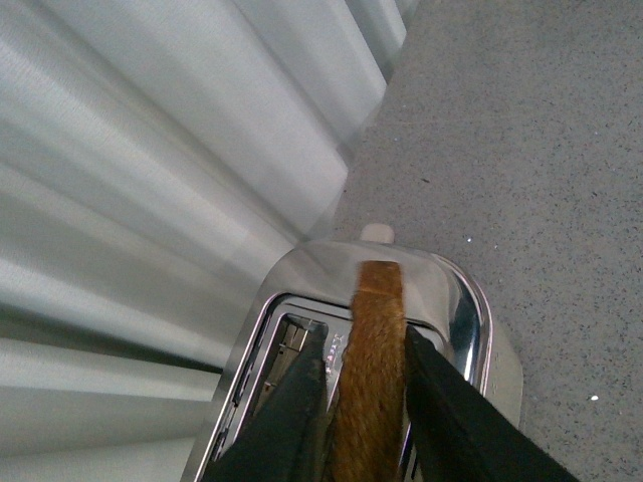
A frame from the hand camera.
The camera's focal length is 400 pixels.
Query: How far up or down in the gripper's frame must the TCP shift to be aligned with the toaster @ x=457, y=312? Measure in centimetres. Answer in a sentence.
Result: The up/down move of the end effector in its own frame that lines it up with the toaster @ x=457, y=312 is 5.7 cm down.
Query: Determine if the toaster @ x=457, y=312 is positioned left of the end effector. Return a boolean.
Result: False
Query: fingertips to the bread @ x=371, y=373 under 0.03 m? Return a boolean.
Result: True
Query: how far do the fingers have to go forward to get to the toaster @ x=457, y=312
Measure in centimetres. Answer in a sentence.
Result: Along where the gripper points, the separation between its tips and the toaster @ x=457, y=312 is 7.7 cm.
